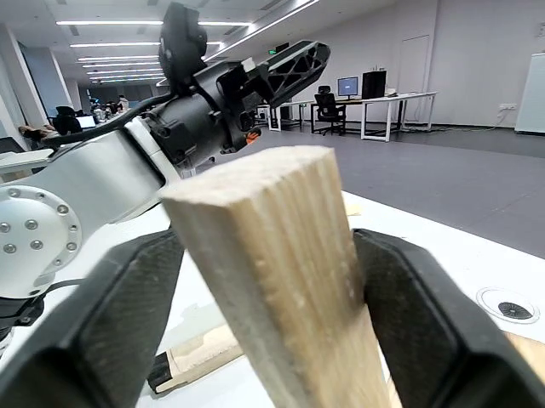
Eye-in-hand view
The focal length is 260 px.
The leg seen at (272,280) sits 2.3 inches from the camera.
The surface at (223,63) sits 7.2 inches from the camera.
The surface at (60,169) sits 6.5 inches from the camera.
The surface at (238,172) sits 2.6 inches from the camera.
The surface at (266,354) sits 2.9 inches from the camera.
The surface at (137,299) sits 2.5 inches from the camera.
